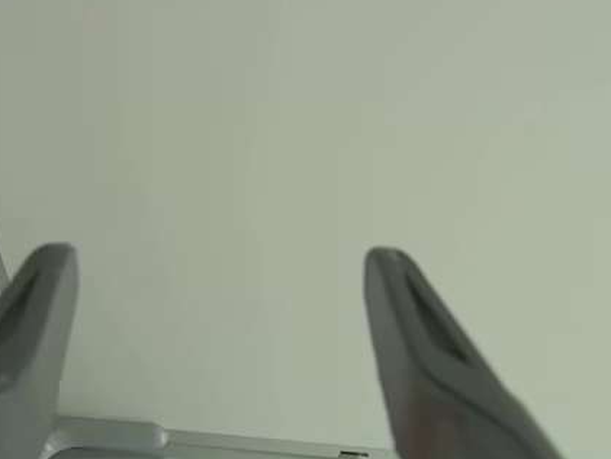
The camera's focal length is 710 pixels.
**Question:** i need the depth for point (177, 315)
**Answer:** 79.9 centimetres

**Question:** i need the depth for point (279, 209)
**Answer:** 70.4 centimetres

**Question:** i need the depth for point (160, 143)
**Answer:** 66.6 centimetres

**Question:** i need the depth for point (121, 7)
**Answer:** 59.0 centimetres

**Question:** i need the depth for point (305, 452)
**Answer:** 93.6 centimetres

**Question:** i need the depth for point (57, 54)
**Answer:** 62.0 centimetres

